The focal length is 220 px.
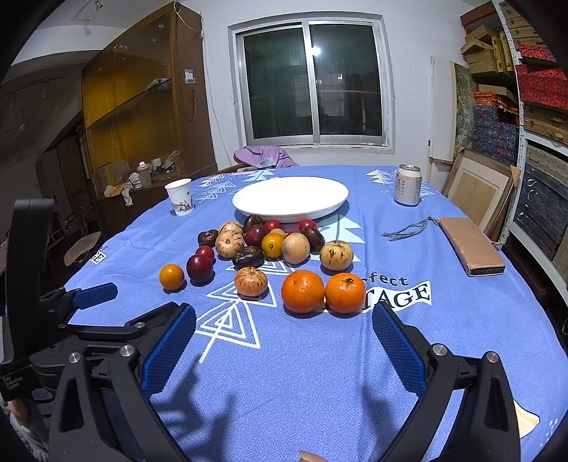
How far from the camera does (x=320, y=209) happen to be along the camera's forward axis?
376 mm

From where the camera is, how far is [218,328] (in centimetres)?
21.3

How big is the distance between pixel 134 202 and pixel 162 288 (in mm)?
1403

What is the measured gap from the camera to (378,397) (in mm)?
134

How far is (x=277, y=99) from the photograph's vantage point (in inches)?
56.83

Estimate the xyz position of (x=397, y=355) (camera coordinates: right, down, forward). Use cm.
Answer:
(4.9, 5.0, 7.8)

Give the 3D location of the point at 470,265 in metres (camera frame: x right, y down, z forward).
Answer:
(0.270, 0.033, 0.233)

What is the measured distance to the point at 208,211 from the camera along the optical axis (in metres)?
0.518

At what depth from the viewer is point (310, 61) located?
3.929ft

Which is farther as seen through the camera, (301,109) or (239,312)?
(301,109)

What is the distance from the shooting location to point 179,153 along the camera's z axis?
1.233 metres

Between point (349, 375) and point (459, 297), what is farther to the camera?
point (459, 297)

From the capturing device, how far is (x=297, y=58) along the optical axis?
1.219m

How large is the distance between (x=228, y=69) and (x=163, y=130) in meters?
0.700

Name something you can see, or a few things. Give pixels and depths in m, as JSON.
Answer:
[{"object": "plate", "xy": [290, 197], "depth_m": 0.524}, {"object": "tangerines", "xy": [303, 291], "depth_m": 0.216}, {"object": "tan wallet", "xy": [472, 245], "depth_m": 0.267}, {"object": "drink can", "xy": [408, 184], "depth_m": 0.428}]

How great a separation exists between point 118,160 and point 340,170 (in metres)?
1.980

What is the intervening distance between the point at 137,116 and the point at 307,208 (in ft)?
6.173

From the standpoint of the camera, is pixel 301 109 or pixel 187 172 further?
pixel 301 109
